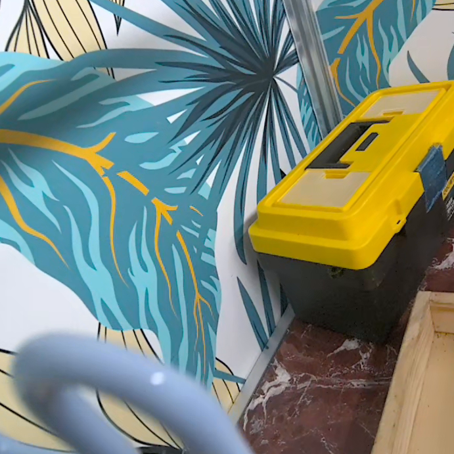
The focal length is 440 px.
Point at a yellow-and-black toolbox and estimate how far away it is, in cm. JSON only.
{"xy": [353, 221], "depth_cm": 45.8}
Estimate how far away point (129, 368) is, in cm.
6.3
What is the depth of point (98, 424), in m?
0.071
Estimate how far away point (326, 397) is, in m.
0.515
